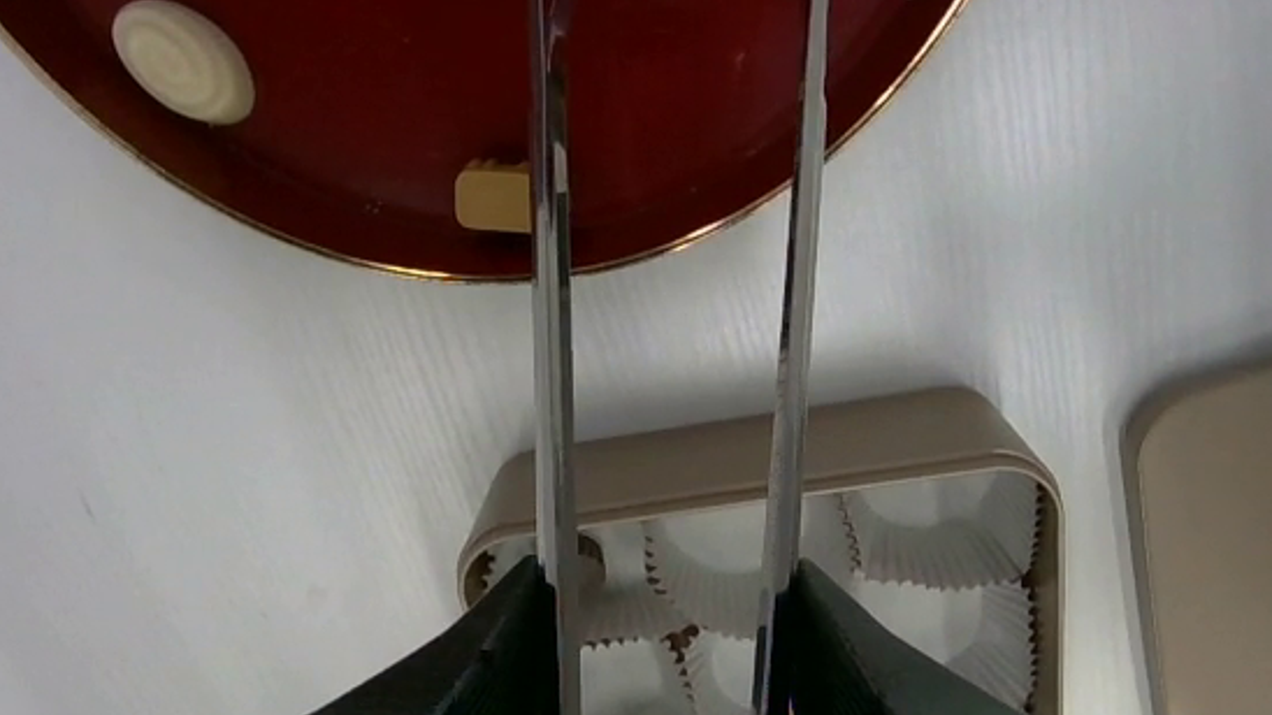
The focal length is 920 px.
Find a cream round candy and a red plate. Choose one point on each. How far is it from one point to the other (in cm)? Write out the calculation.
Cream round candy: pixel (177, 54), depth ≈ 25.0 cm
Red plate: pixel (377, 15), depth ≈ 25.9 cm
Offset across the image ≈ 5.5 cm
Depth offset = 25.9 - 25.0 = 0.9 cm
Total distance = √(offset across the image² + depth offset²) = √(5.5² + 0.9²) = 5.6 cm
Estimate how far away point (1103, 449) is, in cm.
32.0
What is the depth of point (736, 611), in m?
0.322
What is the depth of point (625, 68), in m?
0.265
